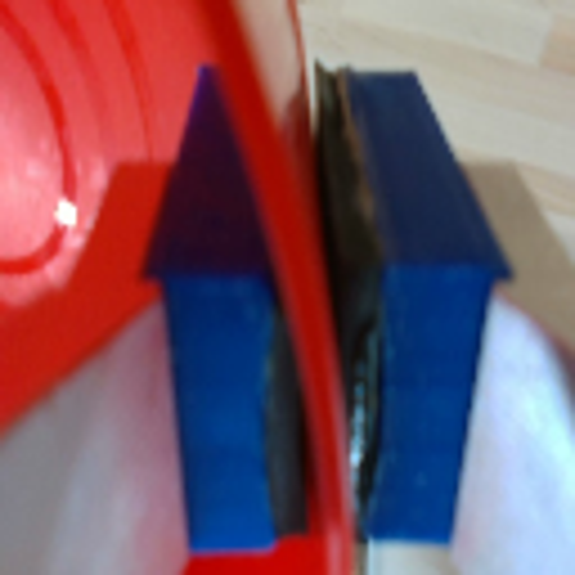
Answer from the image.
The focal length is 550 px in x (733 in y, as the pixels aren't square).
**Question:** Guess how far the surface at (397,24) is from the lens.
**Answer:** 0.406 m from the camera.

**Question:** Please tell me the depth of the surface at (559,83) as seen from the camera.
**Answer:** Looks like 0.406 m.

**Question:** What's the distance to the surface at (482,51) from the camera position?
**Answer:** About 0.403 m.

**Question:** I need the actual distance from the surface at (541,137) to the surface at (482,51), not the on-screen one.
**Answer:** Estimated: 0.072 m.

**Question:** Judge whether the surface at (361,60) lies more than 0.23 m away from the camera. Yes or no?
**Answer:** Yes.

